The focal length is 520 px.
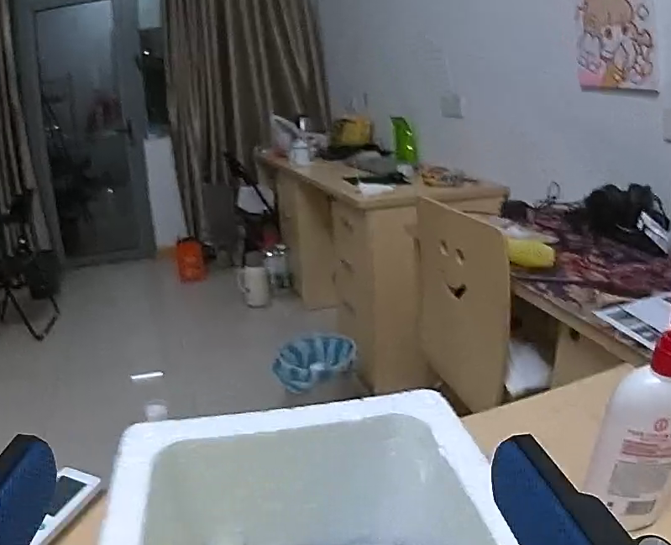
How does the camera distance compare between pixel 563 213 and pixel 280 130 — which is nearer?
pixel 563 213

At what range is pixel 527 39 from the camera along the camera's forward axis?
4.843 feet

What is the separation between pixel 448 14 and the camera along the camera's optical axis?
1.872m

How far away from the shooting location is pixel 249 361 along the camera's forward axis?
2156 millimetres

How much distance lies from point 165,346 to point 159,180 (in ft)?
5.127

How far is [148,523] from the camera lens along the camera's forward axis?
0.630ft

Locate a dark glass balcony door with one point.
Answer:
[88, 123]

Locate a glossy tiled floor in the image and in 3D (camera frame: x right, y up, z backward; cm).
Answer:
[119, 325], at (-111.9, -27.5, -251.9)

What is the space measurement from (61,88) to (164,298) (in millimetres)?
1723

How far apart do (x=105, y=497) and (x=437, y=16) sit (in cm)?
211.5

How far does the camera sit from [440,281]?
1.103m

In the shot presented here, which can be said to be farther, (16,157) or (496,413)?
(16,157)

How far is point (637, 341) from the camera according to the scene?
646 mm

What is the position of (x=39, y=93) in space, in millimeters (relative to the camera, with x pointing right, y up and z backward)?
(-2017, 1276, -3017)

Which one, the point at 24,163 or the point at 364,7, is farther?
the point at 24,163

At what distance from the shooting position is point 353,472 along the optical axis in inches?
10.57

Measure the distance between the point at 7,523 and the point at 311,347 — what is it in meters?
1.671

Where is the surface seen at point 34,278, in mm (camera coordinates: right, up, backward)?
(-1821, -27, -2760)

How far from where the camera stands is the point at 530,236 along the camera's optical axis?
3.639 feet
